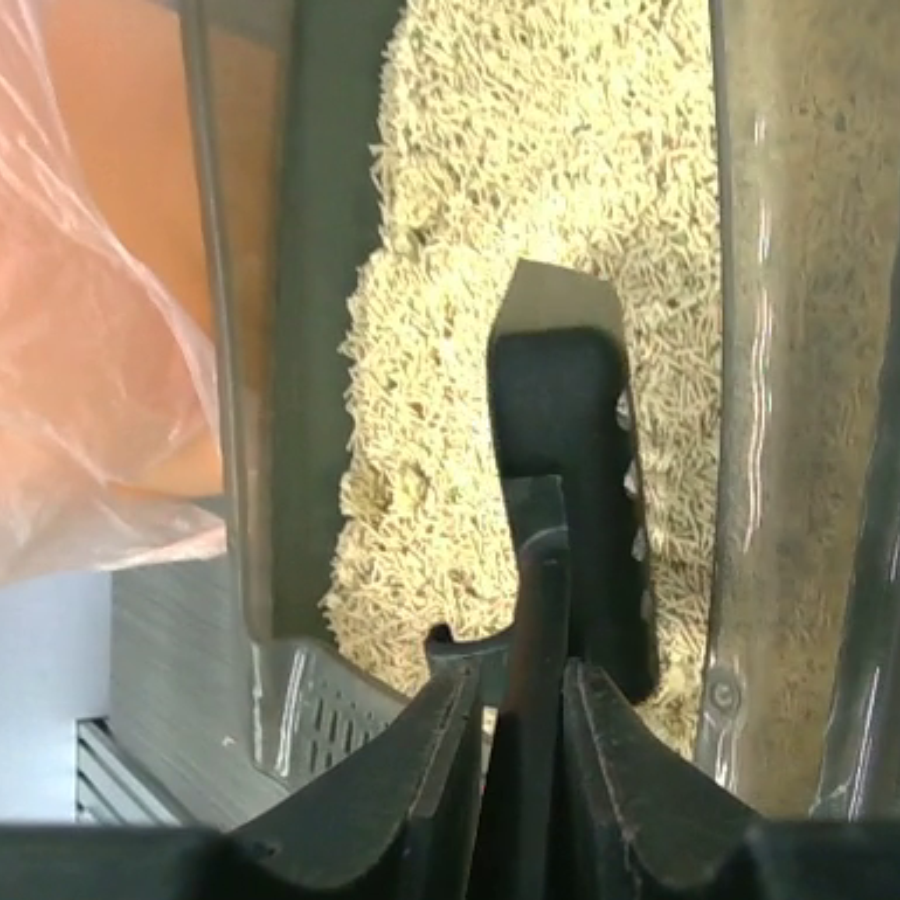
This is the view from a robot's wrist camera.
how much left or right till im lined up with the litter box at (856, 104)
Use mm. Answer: right: 62 millimetres
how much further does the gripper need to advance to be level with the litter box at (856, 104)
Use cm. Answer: approximately 9 centimetres
